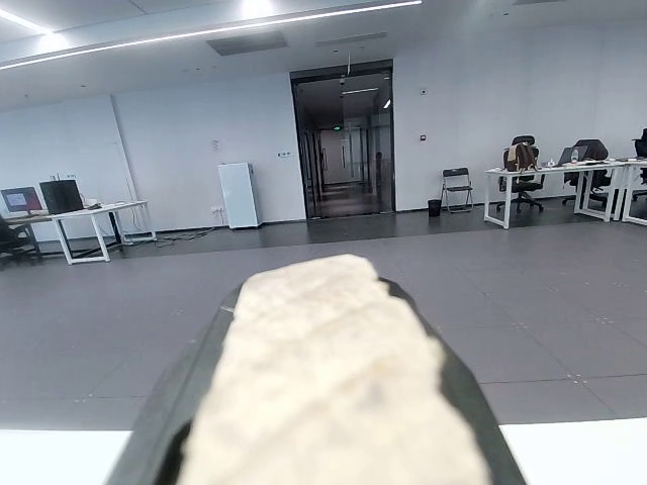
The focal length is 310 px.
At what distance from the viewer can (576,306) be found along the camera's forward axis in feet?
6.168

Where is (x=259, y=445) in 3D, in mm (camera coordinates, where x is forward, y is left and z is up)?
(49, 10, -30)

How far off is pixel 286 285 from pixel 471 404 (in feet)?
0.157

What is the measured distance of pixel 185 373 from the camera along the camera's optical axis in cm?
6.1

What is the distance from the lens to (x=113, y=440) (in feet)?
1.379

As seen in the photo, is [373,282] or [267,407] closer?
[267,407]

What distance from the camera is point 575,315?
1.782 metres

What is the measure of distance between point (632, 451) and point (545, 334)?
5.108 ft

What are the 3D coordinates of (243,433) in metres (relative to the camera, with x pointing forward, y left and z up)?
(0.050, 0.013, -0.028)

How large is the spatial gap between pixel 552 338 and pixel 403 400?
1977 mm

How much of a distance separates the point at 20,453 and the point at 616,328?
2317mm

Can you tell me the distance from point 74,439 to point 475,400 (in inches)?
22.64

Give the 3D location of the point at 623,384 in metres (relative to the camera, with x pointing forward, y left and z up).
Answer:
(1.260, -1.256, -0.519)

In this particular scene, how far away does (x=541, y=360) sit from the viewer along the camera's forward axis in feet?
4.747

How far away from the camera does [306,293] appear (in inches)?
3.02

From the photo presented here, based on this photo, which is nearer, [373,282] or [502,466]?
[502,466]

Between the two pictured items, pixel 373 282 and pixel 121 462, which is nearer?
pixel 121 462

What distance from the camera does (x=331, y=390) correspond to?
0.062m

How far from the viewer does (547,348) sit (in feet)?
5.030

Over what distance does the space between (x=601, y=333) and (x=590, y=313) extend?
9.49 inches

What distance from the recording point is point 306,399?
0.062 metres
